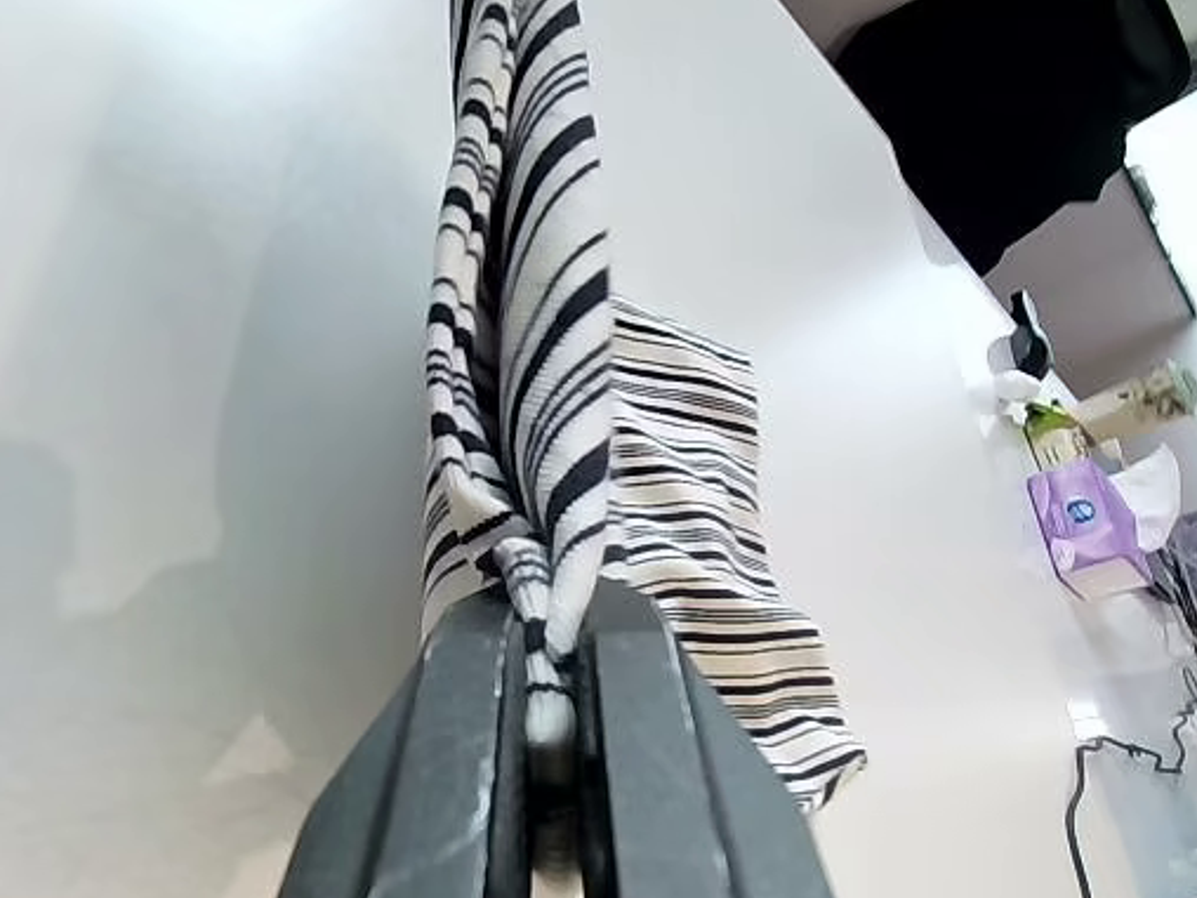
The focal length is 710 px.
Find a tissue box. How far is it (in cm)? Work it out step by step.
Pixel: (1087, 522)
Opposite edges: (1069, 466), (1109, 594)
Size in pixels = sqrt((1109 - 1069)^2 + (594 - 466)^2) = 134 px
True size: about 13.7 cm
Depth = focal length * true size / size in pixels = 710 * 13.7 / 134 = 72.6 cm
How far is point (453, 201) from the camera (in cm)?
10.6
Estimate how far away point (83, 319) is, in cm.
17.7
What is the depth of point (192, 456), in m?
0.183
